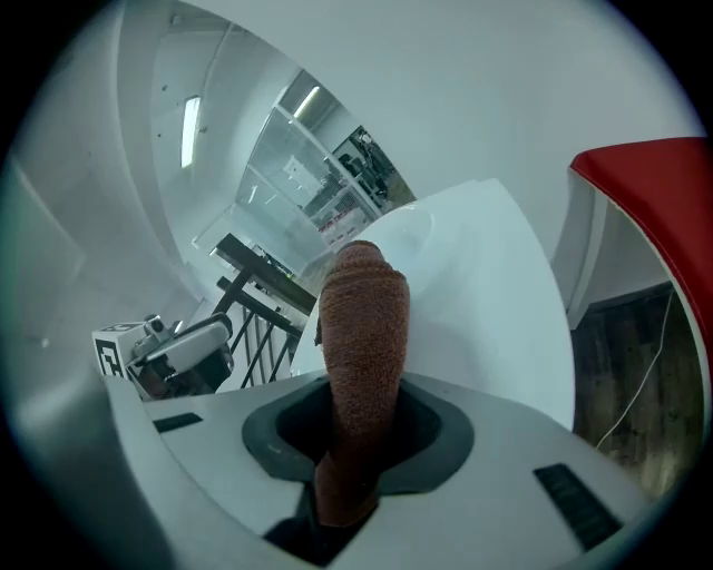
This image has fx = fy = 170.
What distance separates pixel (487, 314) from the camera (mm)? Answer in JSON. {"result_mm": 86}
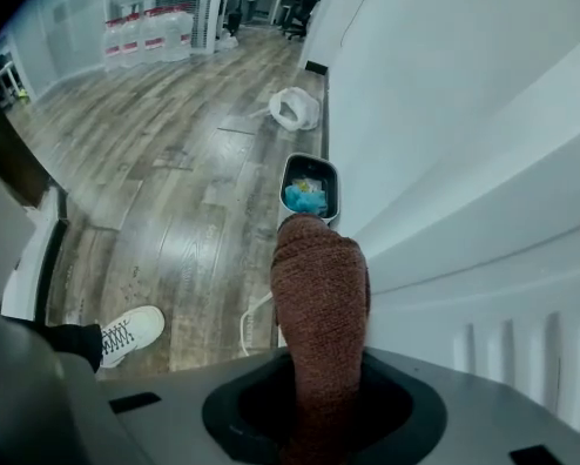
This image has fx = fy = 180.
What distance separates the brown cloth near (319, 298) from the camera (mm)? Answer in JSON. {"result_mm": 70}
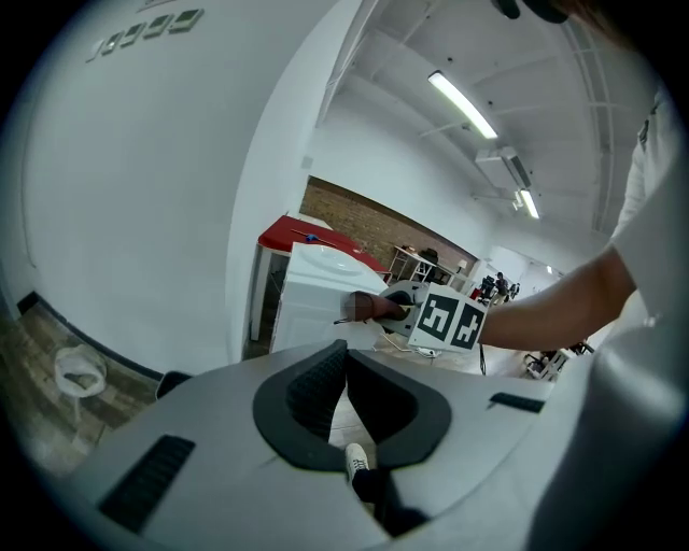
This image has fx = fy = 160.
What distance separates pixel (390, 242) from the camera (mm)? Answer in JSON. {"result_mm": 3272}
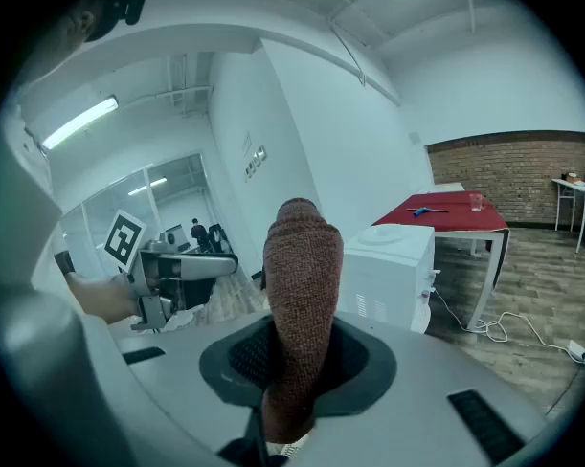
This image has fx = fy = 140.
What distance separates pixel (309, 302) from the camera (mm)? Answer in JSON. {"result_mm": 67}
